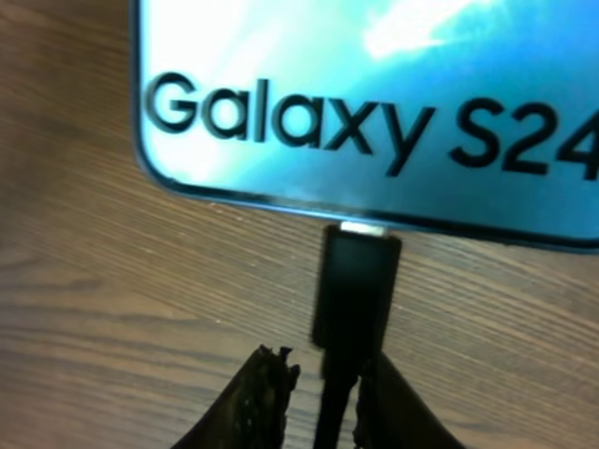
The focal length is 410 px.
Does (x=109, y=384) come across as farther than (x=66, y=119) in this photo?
No

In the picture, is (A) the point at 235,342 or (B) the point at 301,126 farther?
(A) the point at 235,342

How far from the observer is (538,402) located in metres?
0.217

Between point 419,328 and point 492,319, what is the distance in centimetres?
4.1

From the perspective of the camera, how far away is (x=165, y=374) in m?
0.259

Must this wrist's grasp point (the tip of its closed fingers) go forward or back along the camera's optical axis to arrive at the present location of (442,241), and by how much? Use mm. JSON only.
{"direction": "forward", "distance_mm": 138}

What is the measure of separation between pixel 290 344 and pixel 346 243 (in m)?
0.195

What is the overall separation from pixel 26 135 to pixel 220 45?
11.60 inches

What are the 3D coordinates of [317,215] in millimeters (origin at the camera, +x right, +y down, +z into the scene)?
(3, -1, 61)

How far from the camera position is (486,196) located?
0.053 meters

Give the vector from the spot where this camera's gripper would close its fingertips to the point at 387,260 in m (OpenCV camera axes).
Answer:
(0.007, -0.029, -0.032)

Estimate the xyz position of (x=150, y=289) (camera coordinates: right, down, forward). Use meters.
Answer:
(-0.094, 0.042, 0.265)

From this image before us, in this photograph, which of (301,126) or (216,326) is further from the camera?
(216,326)

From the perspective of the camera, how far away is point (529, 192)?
0.051 meters

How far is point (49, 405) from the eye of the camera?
0.896ft

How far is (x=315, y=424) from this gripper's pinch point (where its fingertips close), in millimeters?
167

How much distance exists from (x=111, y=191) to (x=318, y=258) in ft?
0.476

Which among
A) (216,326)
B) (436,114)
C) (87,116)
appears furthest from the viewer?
(87,116)

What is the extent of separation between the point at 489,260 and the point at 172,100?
213 mm

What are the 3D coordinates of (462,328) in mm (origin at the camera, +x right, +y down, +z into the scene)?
(94, 60, 227)

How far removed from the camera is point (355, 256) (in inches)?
2.52

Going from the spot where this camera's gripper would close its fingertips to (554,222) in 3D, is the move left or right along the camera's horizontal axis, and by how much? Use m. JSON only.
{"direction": "right", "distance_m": 0.027}

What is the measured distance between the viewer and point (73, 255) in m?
0.277

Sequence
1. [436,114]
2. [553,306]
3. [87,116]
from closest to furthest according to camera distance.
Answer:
[436,114] < [553,306] < [87,116]

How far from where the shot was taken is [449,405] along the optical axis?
22.6 cm

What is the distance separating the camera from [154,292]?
0.264 m

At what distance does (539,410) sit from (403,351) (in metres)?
0.081
